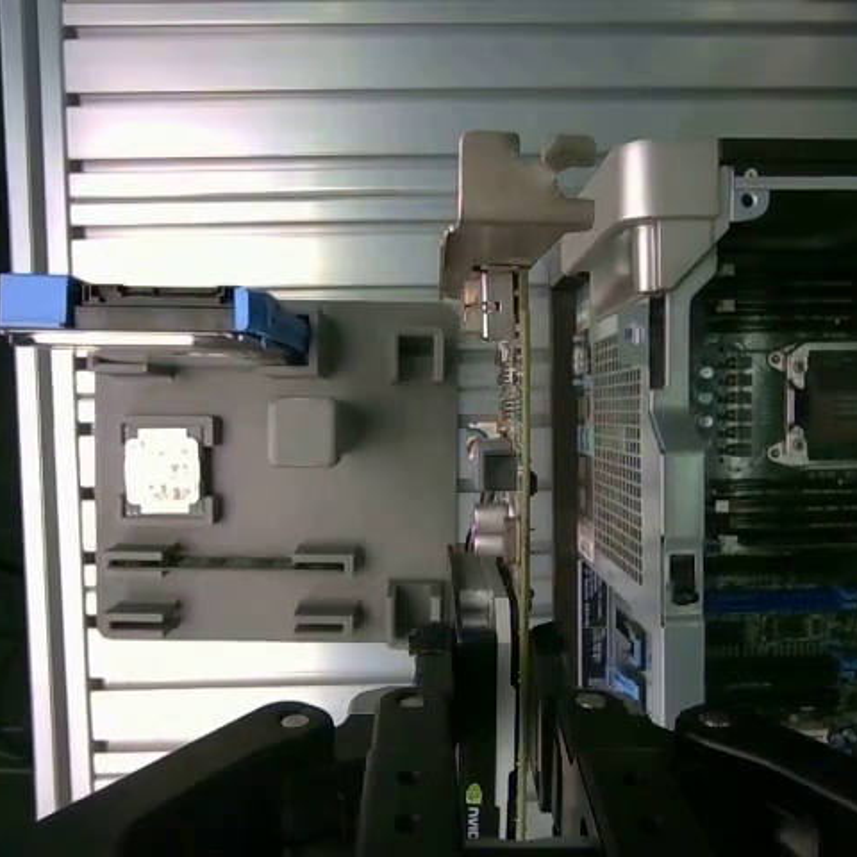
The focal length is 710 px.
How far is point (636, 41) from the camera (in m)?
0.423
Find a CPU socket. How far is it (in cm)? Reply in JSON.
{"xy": [854, 393], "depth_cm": 41.7}
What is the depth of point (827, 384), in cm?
41.6
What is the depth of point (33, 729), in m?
0.439
